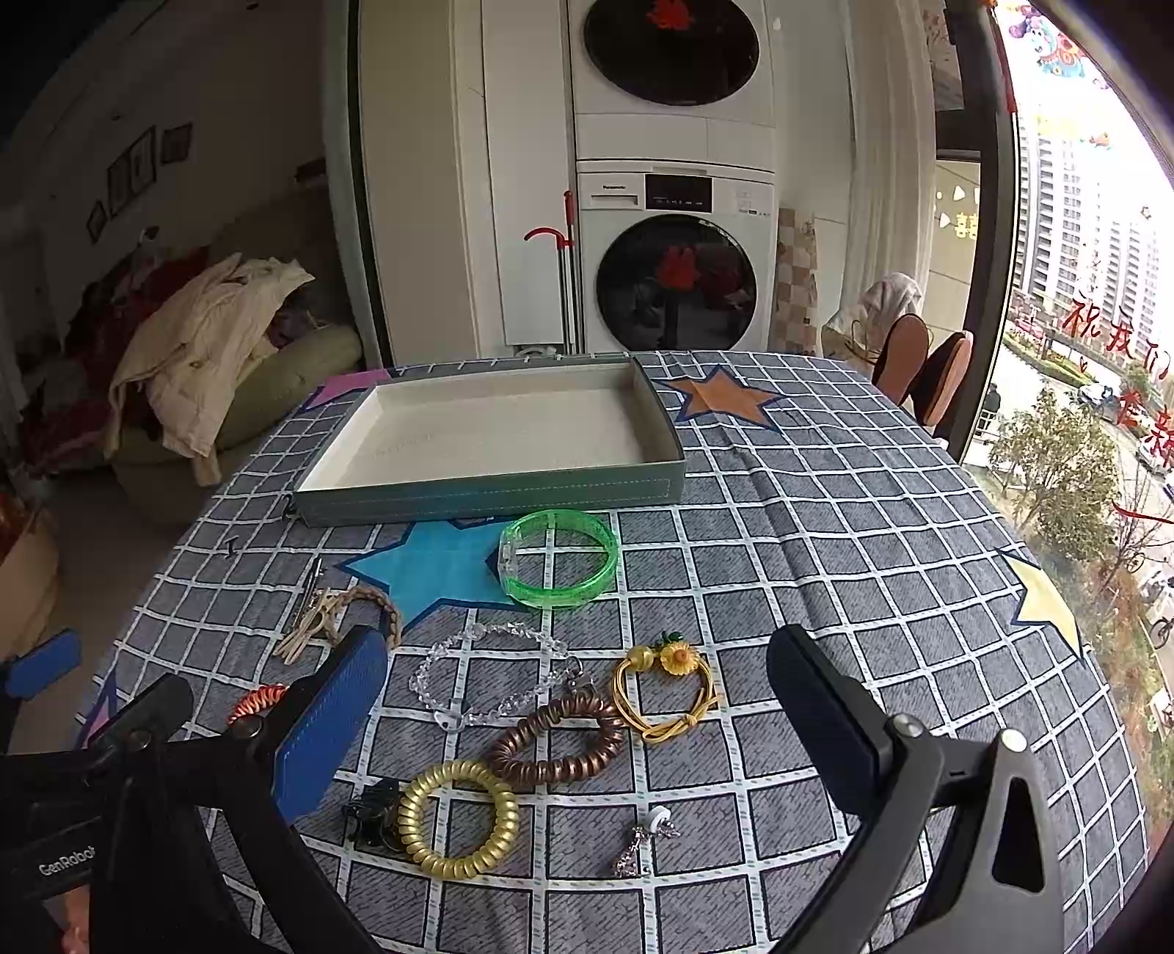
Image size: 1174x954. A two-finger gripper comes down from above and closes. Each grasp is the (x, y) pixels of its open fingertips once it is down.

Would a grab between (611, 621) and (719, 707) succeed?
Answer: Yes

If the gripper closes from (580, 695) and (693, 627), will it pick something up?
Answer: No

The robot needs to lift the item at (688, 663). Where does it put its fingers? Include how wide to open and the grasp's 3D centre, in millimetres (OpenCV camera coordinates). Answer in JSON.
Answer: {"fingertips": [[589, 657], [725, 679]], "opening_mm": 70, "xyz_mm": [41, 83, 211]}

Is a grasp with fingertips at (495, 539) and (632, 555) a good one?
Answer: Yes

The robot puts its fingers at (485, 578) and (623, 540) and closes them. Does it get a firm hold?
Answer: Yes

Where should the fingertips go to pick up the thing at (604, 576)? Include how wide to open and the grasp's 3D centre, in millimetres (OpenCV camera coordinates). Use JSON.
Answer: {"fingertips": [[486, 567], [632, 553]], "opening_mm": 90, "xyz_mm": [-9, 36, 274]}

